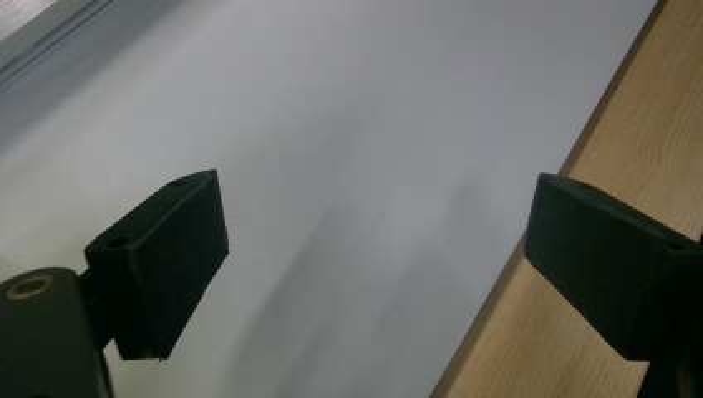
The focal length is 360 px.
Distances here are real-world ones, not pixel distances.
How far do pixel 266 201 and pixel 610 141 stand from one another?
0.151 meters

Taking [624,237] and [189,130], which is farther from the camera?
[189,130]

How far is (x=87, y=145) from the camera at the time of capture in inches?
6.45

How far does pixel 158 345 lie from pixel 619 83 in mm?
210

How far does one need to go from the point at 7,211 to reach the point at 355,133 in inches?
5.97

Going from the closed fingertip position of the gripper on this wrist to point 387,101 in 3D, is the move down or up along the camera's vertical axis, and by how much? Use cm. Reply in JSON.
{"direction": "up", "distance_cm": 4.5}

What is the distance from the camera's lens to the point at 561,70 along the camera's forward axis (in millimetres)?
158

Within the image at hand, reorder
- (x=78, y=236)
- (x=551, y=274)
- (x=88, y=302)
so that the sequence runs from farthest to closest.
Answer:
(x=78, y=236) → (x=551, y=274) → (x=88, y=302)

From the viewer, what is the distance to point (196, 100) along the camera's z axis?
0.170 metres

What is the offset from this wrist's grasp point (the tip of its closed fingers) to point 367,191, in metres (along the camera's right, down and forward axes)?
(-0.004, -0.005, 0.029)

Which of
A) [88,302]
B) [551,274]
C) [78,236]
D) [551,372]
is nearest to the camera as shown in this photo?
[88,302]

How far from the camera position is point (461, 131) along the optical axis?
0.489ft

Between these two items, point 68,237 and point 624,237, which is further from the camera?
point 68,237

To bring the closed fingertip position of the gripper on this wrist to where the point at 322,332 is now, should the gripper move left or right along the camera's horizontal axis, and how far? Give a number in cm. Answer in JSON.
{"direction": "left", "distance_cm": 1.9}

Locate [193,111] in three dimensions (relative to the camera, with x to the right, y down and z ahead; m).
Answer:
(-0.074, -0.041, 0.167)

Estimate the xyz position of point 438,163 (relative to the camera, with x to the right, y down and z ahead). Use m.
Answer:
(0.035, -0.014, 0.143)

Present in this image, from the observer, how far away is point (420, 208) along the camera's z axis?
0.136m

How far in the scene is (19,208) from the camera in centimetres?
15.2

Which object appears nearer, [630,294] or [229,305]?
[630,294]

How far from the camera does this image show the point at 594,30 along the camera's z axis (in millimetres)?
167

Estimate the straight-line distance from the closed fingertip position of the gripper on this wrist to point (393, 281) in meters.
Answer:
0.030

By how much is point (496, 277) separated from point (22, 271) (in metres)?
0.178

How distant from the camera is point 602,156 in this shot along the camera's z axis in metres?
0.154

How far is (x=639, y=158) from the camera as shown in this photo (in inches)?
5.99

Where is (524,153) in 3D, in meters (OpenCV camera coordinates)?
(0.068, -0.018, 0.142)

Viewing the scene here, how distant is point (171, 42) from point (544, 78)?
0.186 metres

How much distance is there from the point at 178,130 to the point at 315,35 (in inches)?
3.22
